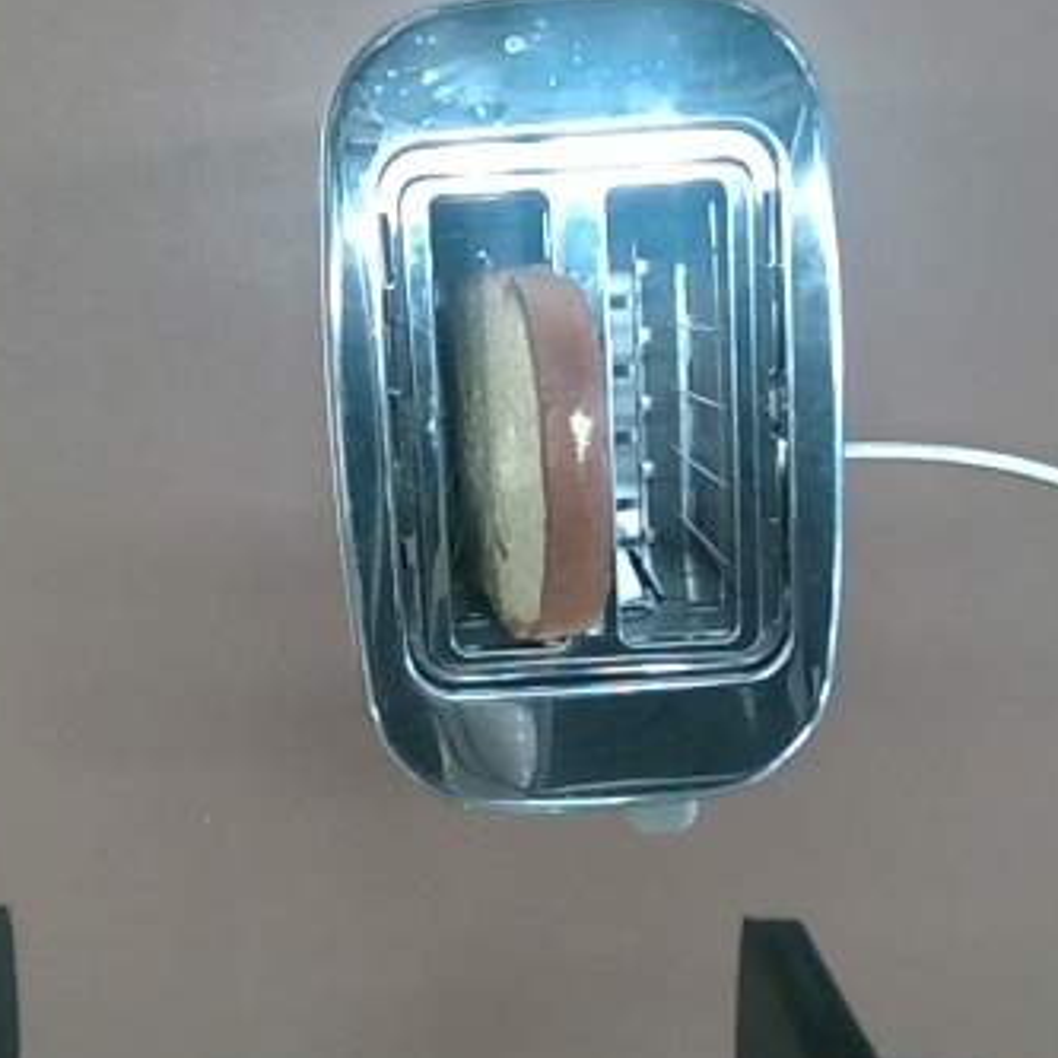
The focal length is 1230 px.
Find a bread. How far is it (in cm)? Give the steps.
Location: (522, 332)
Endpoints: (520, 267), (549, 638)
Apparent span = sqrt((549 - 520)**2 + (638 - 267)**2) = 372 px
Actual span ~ 10.1 cm
Depth = focal length * actual span / apparent span = 1230 * 10.1 / 372 = 33.4 cm
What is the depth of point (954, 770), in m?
0.575
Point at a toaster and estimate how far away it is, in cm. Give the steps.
Location: (624, 141)
Endpoints: (332, 406), (840, 406)
Apparent span = 840 - 332 = 508 px
Actual span ~ 15.5 cm
Depth = focal length * actual span / apparent span = 1230 * 15.5 / 508 = 37.5 cm
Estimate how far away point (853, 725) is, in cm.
57.2
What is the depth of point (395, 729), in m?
0.387
